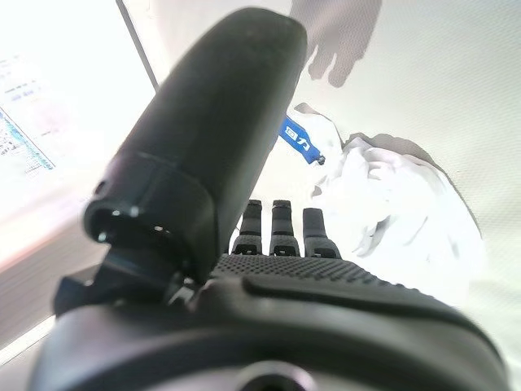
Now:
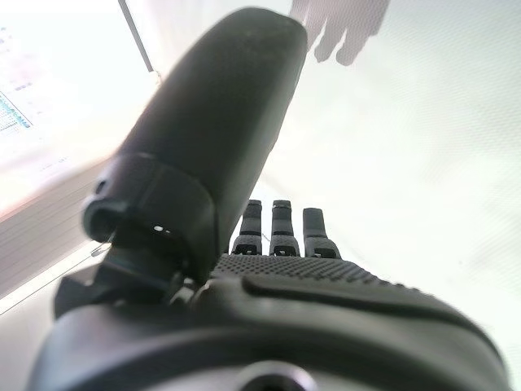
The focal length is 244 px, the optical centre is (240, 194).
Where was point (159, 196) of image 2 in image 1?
on the gripper
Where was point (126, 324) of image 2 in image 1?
on the gripper
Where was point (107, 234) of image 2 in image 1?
on the gripper
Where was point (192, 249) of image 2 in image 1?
on the gripper
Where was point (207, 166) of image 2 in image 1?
on the gripper
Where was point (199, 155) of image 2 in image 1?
on the gripper
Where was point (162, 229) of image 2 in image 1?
on the gripper
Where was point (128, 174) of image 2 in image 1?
on the gripper
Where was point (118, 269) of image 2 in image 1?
on the gripper
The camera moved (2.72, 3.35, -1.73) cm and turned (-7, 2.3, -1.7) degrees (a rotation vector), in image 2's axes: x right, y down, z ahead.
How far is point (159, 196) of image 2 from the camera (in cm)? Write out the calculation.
Match in image 1: it moves with the camera, so can't triangulate
Estimated depth ≈ 5.0 cm
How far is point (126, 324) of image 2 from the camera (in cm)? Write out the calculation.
Match in image 1: it moves with the camera, so can't triangulate
Estimated depth ≈ 5.0 cm
